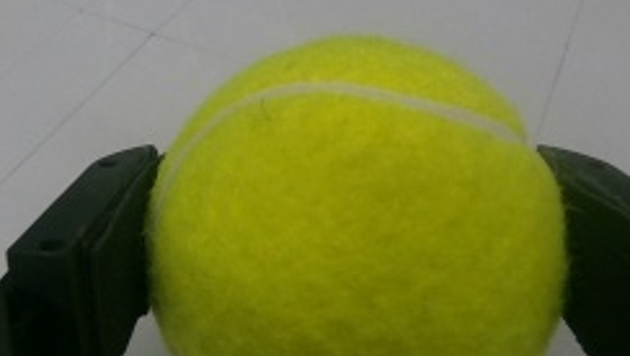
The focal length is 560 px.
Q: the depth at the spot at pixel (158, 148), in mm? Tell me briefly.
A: The camera is 149 mm from the spot at pixel (158, 148).
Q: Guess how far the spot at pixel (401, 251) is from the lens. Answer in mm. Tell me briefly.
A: Close to 55 mm.
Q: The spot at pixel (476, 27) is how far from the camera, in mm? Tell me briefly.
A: The depth is 183 mm.
